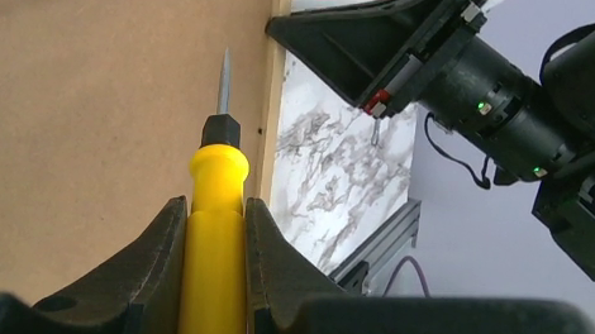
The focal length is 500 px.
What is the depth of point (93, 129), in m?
0.250
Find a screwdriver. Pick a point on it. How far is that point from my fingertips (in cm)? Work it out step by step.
Where the fingertips would meet: pixel (217, 209), depth ~ 14.9 cm
Screwdriver: pixel (212, 329), depth ~ 4.2 cm
Ahead = object depth - fingertip depth = 4.2 - 14.9 = -10.7 cm
Right of the fingertips ~ 0.4 cm
Down from the fingertips ~ -0.3 cm
Straight-line distance = sqrt(ahead**2 + right**2 + down**2) = sqrt((-10.7)**2 + 0.4**2 + (-0.3)**2) = 10.7 cm
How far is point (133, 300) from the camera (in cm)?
7.5
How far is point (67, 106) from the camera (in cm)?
23.4
